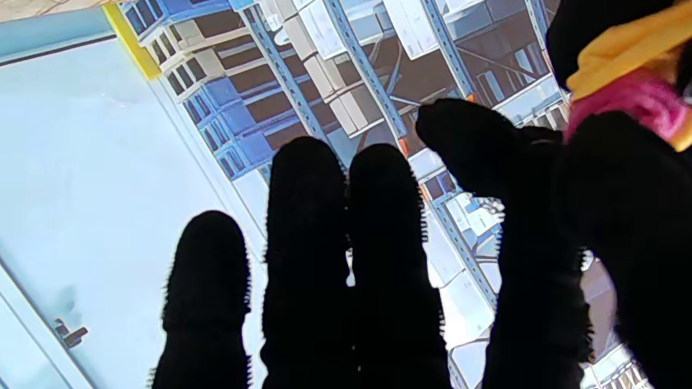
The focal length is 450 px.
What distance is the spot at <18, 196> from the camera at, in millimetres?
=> 361 mm.
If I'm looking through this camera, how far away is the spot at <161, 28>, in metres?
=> 0.427 m.
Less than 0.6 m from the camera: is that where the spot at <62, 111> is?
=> Yes.
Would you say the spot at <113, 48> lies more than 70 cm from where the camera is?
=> No.
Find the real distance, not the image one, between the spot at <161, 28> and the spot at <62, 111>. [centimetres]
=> 11.1 cm.
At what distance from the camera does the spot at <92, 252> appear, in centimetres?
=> 37.7 cm.
